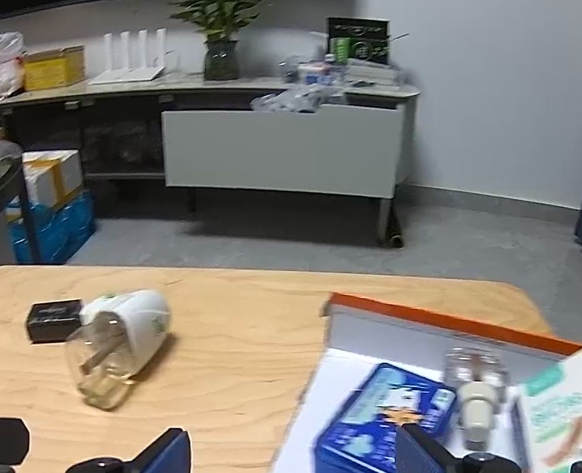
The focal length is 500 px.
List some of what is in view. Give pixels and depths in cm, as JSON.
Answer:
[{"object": "blue tin", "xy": [372, 436], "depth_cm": 25.0}]

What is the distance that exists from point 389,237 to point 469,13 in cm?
80.9

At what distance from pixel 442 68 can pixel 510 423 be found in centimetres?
148.7

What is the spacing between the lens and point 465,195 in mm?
1742

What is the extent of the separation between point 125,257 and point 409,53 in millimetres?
1104

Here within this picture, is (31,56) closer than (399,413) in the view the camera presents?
No

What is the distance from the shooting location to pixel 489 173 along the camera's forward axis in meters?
1.698

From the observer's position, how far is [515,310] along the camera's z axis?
0.443 meters

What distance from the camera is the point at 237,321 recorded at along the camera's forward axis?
40.7cm

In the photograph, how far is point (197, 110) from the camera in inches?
52.26

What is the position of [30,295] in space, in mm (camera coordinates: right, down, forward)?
(-255, 50, 438)

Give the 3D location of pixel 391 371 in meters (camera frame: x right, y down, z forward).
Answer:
(0.064, 0.084, 0.301)

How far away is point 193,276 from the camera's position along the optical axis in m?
0.476

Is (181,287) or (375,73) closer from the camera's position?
(181,287)

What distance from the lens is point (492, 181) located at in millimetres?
1712

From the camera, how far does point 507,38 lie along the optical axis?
1471mm

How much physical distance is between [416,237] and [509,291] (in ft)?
3.480
